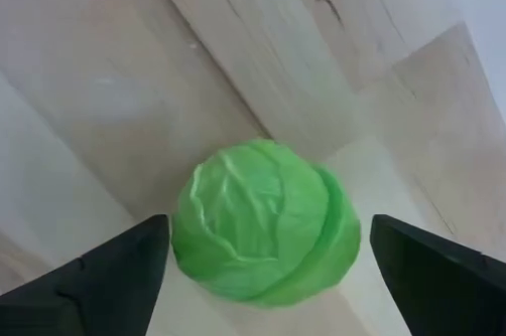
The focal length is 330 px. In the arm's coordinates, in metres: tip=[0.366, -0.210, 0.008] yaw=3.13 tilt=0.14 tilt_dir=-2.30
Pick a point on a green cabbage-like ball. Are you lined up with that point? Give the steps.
Green cabbage-like ball: at (265, 223)
Spot straight below the gripper: (280, 230)
Error right in the picture ≈ -0.007 m
Error up in the picture ≈ 0.011 m
Picture right, in the arm's axes = (cos(yaw), sin(yaw)) = (cos(3.13), sin(3.13)) = (-1.000, 0.012)
Picture up, in the arm's axes = (-sin(yaw), cos(yaw)) = (-0.012, -1.000)
Move = error right · picture right + error up · picture up = -0.007 · (-1.000, 0.012) + 0.011 · (-0.012, -1.000) = (0.007, -0.011) m
New position = tip + move = (0.366, -0.210) + (0.007, -0.011) = (0.373, -0.221) m
Distance to move = √(0.007² + (-0.011)²) = 0.013 m
Lined up (within 0.02 m)? 0.013 < 0.02, so yes
